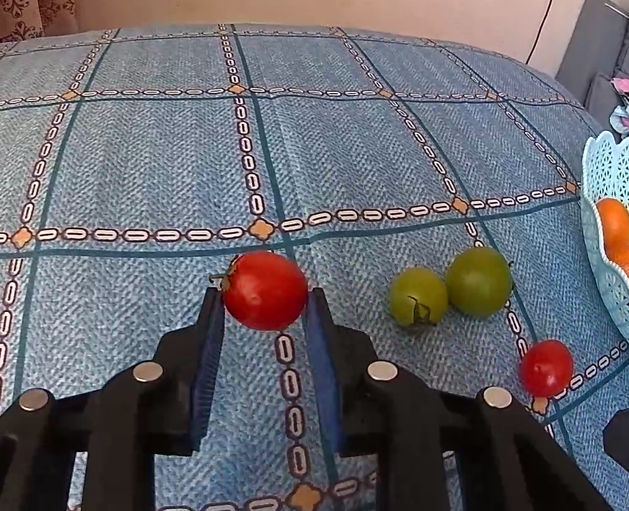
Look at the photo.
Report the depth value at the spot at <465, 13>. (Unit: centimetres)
approx. 96.8 centimetres
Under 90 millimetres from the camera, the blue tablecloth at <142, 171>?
nope
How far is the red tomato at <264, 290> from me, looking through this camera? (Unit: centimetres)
approx. 11.4 centimetres
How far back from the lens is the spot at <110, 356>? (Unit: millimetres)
approx. 137 millimetres
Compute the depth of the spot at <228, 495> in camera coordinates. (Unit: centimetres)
approx. 12.0 centimetres
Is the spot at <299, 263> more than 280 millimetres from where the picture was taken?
nope
